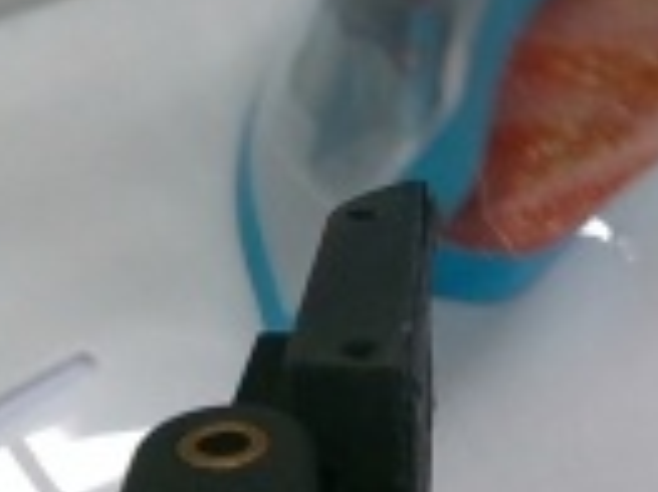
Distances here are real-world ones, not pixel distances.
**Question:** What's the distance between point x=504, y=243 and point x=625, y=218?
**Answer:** approx. 0.056 m

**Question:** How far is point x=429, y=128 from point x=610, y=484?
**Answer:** approx. 0.082 m

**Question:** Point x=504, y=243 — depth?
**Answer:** approx. 0.170 m

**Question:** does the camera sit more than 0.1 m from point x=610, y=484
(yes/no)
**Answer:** yes

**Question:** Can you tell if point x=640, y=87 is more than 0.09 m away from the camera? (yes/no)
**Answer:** yes

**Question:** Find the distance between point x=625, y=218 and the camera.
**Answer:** approx. 0.216 m

